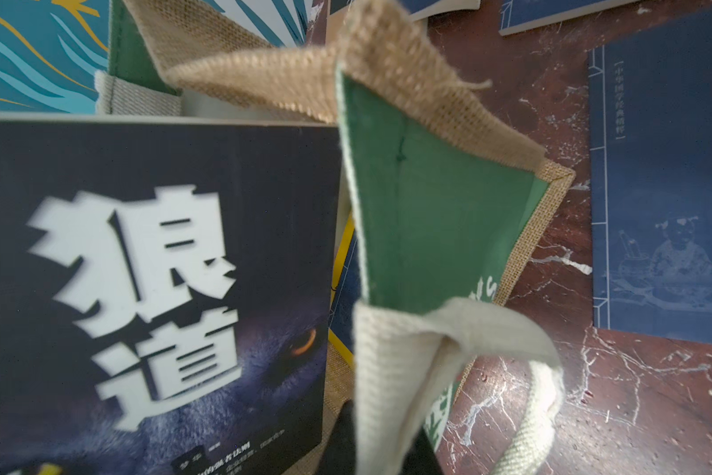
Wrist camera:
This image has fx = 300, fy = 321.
gripper cam: up or down to line up with the dark portrait book @ (145, 250)?
Looks like up.

Alignment to the navy book @ (701, 132), two components please: lateral and vertical. No need to be exact.
Needs 19 cm right and 6 cm up to point at the navy book @ (701, 132).

camera to the dark portrait book @ (145, 250) distance pls
No need to be exact.
Approximately 10 cm.

Would a 30 cm advance of the TCP along its approach vector fall short of the navy book @ (701, 132)? Yes or no?
no

Checking alignment with the dark portrait book @ (145, 250): does the arm go left or right?
Left.

